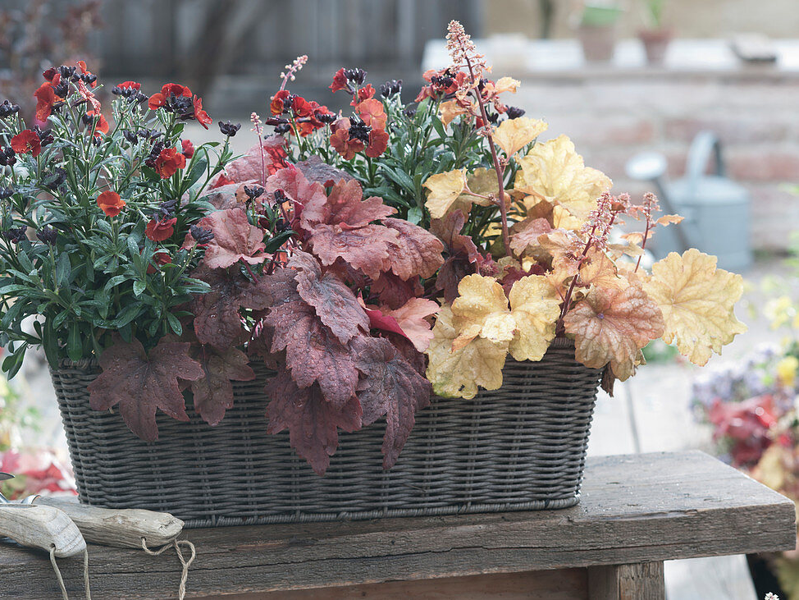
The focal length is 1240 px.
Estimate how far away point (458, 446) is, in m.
1.051
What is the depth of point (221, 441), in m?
1.036
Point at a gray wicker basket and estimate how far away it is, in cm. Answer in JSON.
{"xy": [354, 484], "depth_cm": 105.2}
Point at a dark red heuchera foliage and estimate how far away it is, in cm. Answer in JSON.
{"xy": [294, 313], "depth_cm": 96.8}
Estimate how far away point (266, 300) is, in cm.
97.6
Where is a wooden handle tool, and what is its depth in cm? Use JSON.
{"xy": [116, 524], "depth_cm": 101.9}
